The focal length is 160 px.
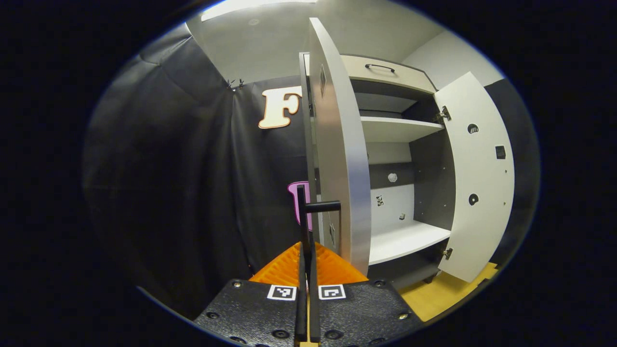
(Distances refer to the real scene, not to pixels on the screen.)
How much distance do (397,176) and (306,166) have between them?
0.441 meters

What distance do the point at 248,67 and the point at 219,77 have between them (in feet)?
1.303

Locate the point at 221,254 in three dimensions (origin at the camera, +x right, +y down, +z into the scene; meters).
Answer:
(-0.389, 0.398, 0.522)

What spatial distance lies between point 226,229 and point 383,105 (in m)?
0.962

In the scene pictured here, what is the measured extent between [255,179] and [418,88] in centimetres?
84.5

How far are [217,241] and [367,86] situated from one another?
2.900 ft

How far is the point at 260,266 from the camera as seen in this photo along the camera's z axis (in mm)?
745

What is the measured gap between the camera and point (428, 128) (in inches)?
15.82

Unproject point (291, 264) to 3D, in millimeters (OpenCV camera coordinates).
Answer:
(-12, 72, 93)

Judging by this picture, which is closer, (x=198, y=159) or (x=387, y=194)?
(x=198, y=159)

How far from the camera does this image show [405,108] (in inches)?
21.75

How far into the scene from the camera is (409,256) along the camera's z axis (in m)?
0.522

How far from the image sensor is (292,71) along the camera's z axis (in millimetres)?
786

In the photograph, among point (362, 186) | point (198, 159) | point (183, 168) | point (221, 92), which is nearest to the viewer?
point (362, 186)

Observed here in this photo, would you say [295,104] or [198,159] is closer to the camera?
[198,159]

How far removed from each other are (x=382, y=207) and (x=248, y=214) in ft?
2.143

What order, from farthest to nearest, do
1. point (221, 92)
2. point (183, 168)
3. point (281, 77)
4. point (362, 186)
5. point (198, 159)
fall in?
point (281, 77) > point (221, 92) > point (198, 159) > point (183, 168) > point (362, 186)

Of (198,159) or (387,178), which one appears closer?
(198,159)

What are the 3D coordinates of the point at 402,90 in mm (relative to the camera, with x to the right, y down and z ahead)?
(334, -341, 391)

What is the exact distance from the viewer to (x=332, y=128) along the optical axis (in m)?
0.129

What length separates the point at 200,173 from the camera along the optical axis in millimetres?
492

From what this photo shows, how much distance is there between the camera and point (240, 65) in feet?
2.611

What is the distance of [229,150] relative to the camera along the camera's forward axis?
736mm
